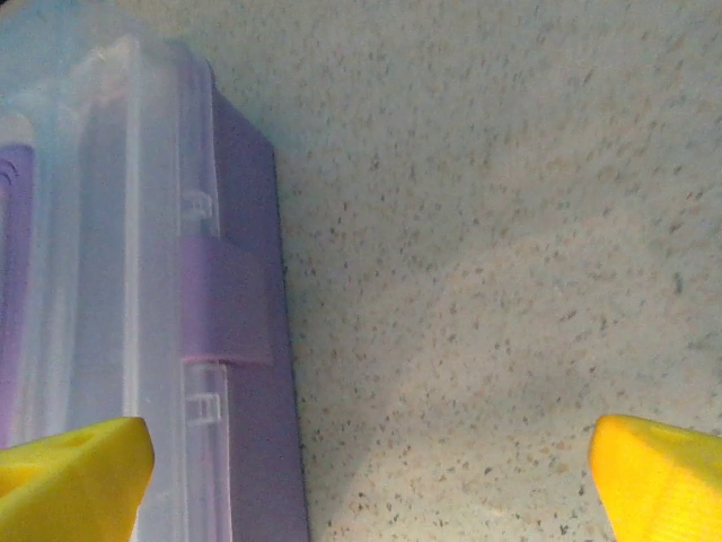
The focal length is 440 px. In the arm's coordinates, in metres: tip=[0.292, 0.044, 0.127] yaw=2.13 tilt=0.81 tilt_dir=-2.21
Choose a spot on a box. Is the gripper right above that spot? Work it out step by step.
Box: at (143, 305)
Spot straight below the gripper: (463, 420)
Offset right in the picture ~ -0.093 m
Offset up in the picture ~ 0.042 m
Picture right, in the arm's axes = (cos(yaw), sin(yaw)) = (cos(2.13), sin(2.13)) = (-0.531, 0.848)
Picture up, in the arm's axes = (-sin(yaw), cos(yaw)) = (-0.848, -0.531)
Move = offset right * picture right + offset up * picture up = -0.093 * (-0.531, 0.848) + 0.042 * (-0.848, -0.531) = (0.014, -0.101) m
Goal = tip + move = (0.292, 0.044) + (0.014, -0.101) = (0.306, -0.057) m
Distance to move = sqrt(0.014**2 + (-0.101)**2) = 0.102 m
Lined up (within 0.02 m)? 0.102 >= 0.02, so no
